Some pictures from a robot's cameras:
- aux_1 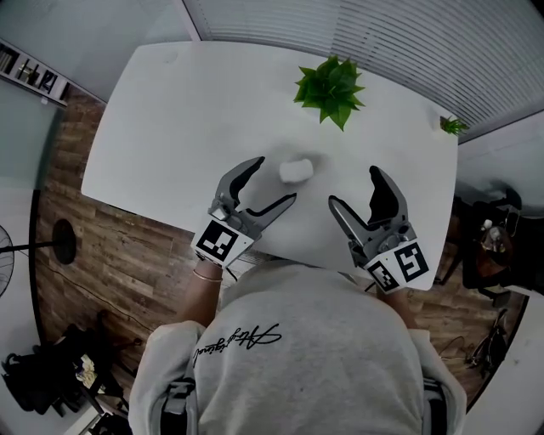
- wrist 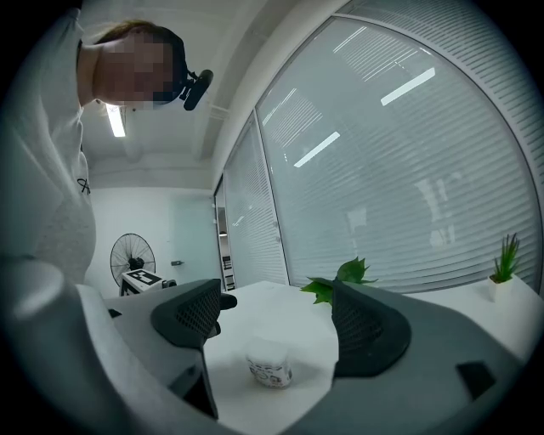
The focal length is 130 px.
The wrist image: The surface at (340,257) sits 472 millimeters from the camera.
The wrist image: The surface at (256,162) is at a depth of 1000 millimeters.
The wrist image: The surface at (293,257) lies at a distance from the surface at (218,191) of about 2183 millimeters.
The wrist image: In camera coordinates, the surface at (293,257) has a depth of 691 millimeters.
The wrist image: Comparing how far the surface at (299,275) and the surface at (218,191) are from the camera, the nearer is the surface at (299,275).
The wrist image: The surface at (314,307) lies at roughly 386 millimeters from the camera.
